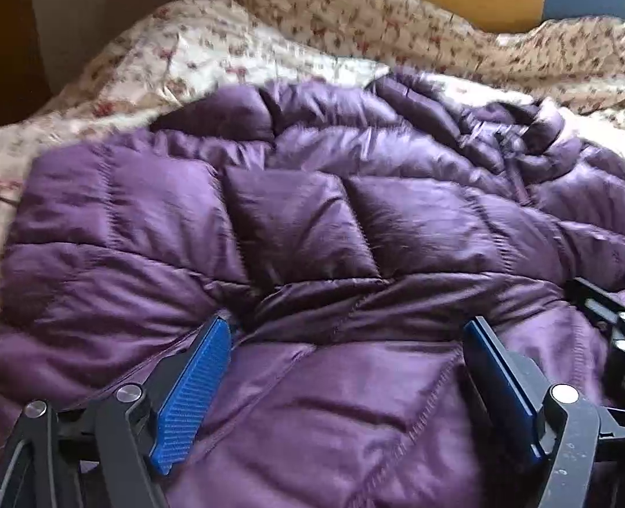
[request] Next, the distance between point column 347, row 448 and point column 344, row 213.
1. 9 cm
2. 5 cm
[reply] 1.
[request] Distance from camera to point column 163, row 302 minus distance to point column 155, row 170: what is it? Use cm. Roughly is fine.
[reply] -2 cm
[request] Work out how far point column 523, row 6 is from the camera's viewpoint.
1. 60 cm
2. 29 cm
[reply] 1.
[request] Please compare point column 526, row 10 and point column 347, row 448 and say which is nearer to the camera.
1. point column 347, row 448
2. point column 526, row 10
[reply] 1.
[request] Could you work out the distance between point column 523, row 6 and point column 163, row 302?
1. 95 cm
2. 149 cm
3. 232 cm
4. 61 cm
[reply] 1.
